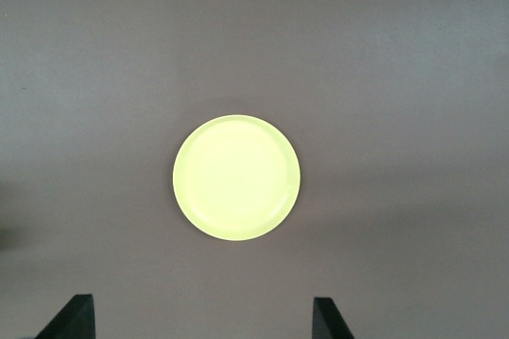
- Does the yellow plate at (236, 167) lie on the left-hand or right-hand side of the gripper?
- Right
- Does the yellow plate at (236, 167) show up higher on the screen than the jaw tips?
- Yes
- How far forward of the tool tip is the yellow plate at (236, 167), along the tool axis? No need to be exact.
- 39 centimeters
